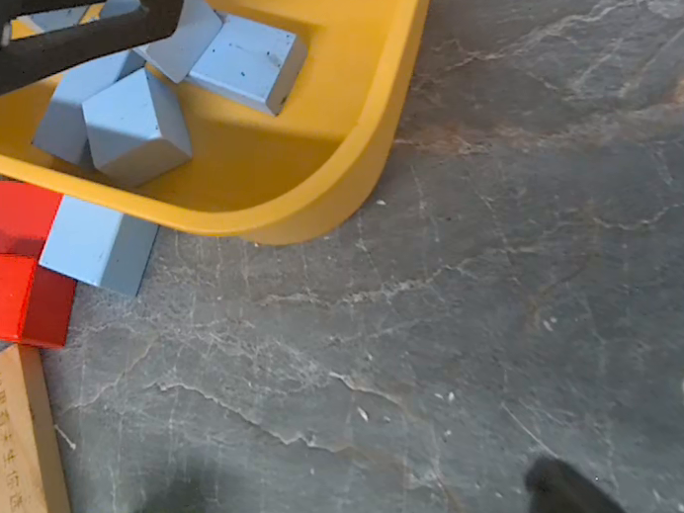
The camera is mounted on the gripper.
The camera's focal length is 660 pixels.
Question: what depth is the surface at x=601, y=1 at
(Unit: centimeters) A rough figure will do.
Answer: Roughly 24cm.

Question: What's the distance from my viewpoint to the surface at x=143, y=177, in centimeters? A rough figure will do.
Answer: Around 25cm.

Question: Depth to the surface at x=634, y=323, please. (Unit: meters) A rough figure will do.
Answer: Roughly 0.22m.

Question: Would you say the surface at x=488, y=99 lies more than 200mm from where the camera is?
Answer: Yep

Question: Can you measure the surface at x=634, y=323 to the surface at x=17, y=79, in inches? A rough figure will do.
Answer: Approximately 8in.

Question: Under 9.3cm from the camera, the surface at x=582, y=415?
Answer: Nope

